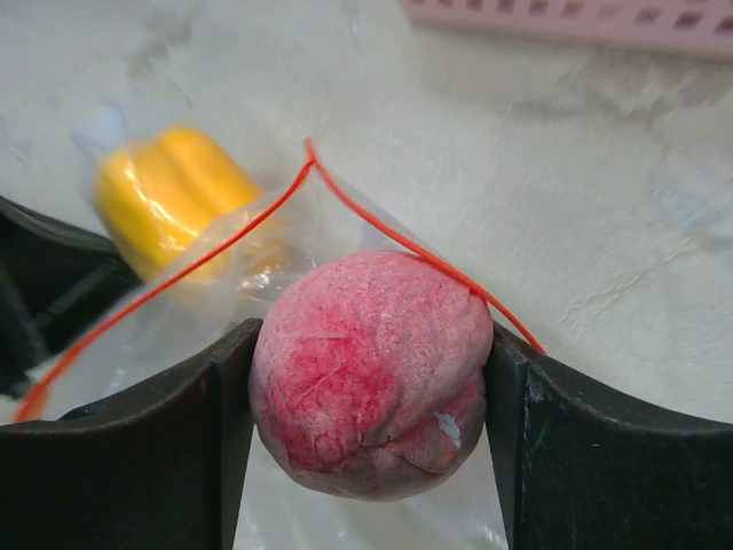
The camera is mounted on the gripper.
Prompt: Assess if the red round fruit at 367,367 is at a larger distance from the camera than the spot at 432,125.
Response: No.

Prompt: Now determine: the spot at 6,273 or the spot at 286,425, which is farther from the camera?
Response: The spot at 6,273.

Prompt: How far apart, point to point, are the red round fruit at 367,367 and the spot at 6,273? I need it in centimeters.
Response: 16.7 centimetres.

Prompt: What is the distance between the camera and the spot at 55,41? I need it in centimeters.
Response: 34.4 centimetres.

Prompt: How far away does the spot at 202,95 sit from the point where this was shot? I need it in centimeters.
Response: 28.7 centimetres.

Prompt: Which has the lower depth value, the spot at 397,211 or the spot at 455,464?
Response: The spot at 455,464.

